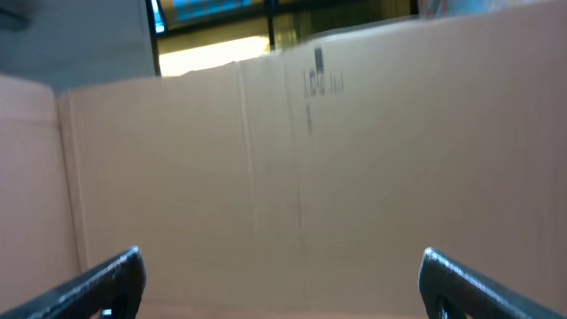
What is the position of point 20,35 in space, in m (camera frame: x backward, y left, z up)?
(-3.079, 2.810, 1.332)

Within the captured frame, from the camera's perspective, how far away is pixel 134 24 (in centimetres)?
278.7

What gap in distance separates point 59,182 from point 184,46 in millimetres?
2140

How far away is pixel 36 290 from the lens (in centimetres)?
95.1

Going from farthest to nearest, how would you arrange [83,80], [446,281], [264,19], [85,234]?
[83,80] → [264,19] → [85,234] → [446,281]

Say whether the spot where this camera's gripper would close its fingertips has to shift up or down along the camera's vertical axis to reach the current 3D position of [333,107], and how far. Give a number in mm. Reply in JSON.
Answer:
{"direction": "up", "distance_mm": 172}

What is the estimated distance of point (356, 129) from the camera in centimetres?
76.7

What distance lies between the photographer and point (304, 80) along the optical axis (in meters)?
0.79

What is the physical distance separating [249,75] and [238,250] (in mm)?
529

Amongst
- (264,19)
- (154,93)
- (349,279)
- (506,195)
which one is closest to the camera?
(506,195)

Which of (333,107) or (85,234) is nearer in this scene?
(333,107)

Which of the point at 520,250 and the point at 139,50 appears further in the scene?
the point at 139,50

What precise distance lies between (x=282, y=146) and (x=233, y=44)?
2178 mm

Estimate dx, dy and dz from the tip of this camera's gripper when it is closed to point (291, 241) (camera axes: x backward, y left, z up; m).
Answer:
(-0.749, -0.030, -0.209)

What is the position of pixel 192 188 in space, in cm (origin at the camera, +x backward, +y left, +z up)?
(-91.4, 28.1, -9.5)

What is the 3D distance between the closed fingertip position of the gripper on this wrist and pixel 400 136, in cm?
71.9

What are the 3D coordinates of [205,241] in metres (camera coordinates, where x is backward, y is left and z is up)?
(-0.916, 0.242, -0.266)

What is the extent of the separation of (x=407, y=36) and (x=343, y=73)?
177mm

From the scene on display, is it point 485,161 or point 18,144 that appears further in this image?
point 18,144

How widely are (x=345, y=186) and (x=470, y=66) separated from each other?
41.8cm

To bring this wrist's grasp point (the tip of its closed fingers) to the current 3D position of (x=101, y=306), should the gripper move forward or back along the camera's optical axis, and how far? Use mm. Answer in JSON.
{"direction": "back", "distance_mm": 22}

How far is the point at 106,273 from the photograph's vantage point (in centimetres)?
7.5

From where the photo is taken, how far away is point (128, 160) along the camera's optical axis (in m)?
0.97

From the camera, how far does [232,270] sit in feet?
2.95

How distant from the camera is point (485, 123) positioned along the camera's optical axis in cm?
68.3

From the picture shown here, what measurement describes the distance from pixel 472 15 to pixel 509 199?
0.45 metres

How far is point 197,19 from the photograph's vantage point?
277.0 cm
